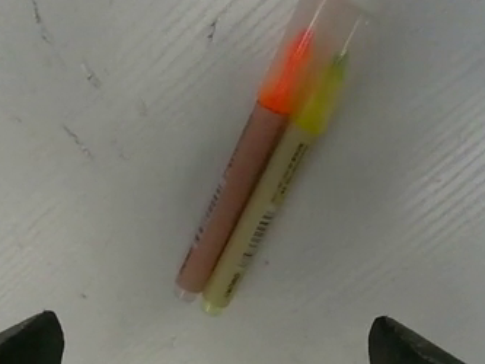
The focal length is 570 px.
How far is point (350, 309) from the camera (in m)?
0.221
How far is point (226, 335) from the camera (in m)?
0.236
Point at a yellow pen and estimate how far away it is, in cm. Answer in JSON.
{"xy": [316, 109], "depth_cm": 18.4}
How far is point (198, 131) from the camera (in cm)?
20.0
